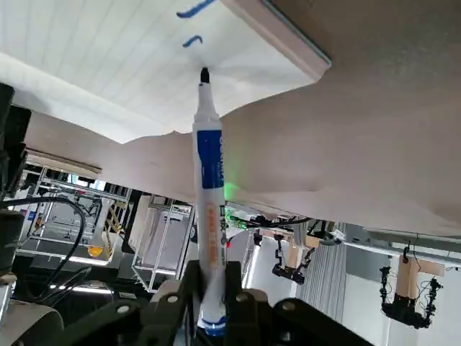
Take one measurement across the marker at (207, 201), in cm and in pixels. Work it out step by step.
Actual size ≈ 1.3 cm
Endpoints: (196, 202), (224, 201)
Size in pixels = √((224 − 196)² + (202 − 201)²) = 28 px
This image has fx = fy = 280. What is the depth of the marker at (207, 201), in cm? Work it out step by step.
Depth = focal length × actual size / size in pixels = 280 × 1.3 / 28 = 13.0 cm
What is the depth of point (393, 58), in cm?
11.1
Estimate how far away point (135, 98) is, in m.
0.182
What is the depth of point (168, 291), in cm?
11.4
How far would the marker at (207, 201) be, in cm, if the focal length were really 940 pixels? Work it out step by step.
Depth = focal length × actual size / size in pixels = 940 × 1.3 / 28 = 43.6 cm
